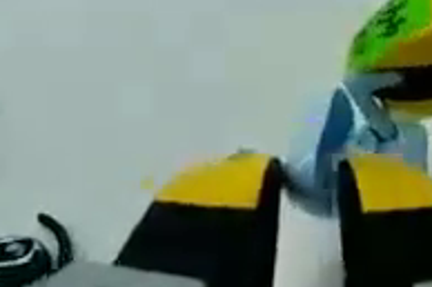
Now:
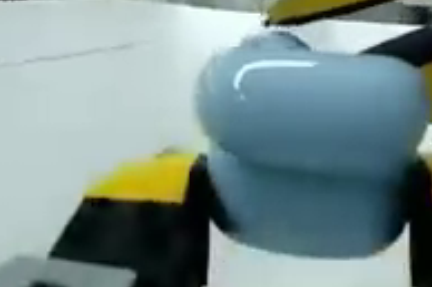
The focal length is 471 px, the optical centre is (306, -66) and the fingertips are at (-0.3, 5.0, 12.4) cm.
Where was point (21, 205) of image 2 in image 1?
[119, 115]
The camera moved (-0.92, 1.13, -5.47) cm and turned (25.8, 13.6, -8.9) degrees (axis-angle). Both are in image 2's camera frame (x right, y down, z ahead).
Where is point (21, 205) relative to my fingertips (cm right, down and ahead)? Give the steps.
In image 1: (119, 115)
Lens distortion: too large to triangulate
Estimated depth ≈ 18.6 cm
Right of the camera ≈ -15.2 cm
Down from the camera ≈ 14.5 cm
Offset = (right, down, depth) - fingertips = (-15.2, 14.5, 18.6) - (-0.3, 5.0, 12.4) = (-14.9, 9.5, 6.2) cm
Between the fingers? no
